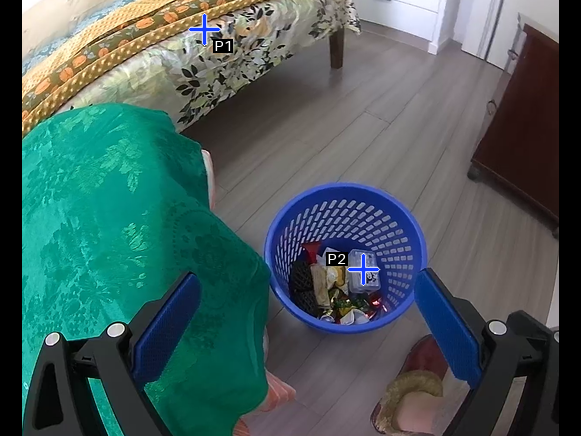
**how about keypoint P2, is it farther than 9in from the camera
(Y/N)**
Y

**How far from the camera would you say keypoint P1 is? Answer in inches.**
about 21.3in

